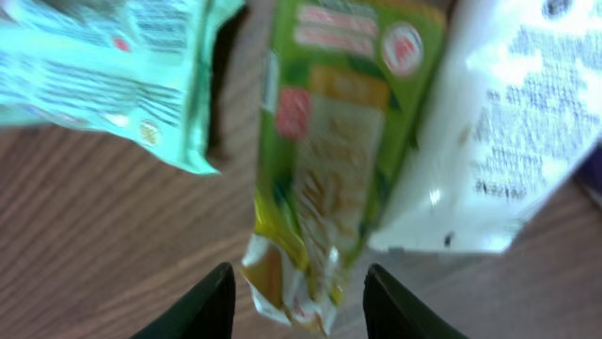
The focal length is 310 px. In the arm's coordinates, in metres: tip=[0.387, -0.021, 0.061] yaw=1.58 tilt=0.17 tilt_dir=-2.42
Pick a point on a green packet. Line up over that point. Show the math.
Green packet: pixel (356, 52)
Going straight down, the gripper lands at: (304, 244)
Gap right in the picture ≈ 0.016 m
Gap up in the picture ≈ 0.068 m
Picture right, in the arm's axes = (cos(yaw), sin(yaw)) = (cos(1.58), sin(1.58)) = (-0.009, 1.000)
Picture up, in the arm's axes = (-sin(yaw), cos(yaw)) = (-1.000, -0.009)
Move = gap right × picture right + gap up × picture up = 0.016 × (-0.009, 1.000) + 0.068 × (-1.000, -0.009) = (-0.068, 0.015) m
Goal = tip + move = (0.387, -0.021) + (-0.068, 0.015) = (0.319, -0.006) m
Distance to move = √((-0.068)² + 0.015²) = 0.070 m
Lined up before moving (within 0.02 m)? 0.070 ≥ 0.02, so no
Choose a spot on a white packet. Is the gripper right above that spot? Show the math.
White packet: pixel (511, 130)
Going straight down, the gripper lands at: (304, 244)
Gap right in the picture ≈ 0.068 m
Gap up in the picture ≈ 0.044 m
Picture right, in the arm's axes = (cos(yaw), sin(yaw)) = (cos(1.58), sin(1.58)) = (-0.009, 1.000)
Picture up, in the arm's axes = (-sin(yaw), cos(yaw)) = (-1.000, -0.009)
Move = gap right × picture right + gap up × picture up = 0.068 × (-0.009, 1.000) + 0.044 × (-1.000, -0.009) = (-0.045, 0.068) m
Goal = tip + move = (0.387, -0.021) + (-0.045, 0.068) = (0.342, 0.047) m
Distance to move = √((-0.045)² + 0.068²) = 0.082 m
Lined up (within 0.02 m)? 0.082 ≥ 0.02, so no
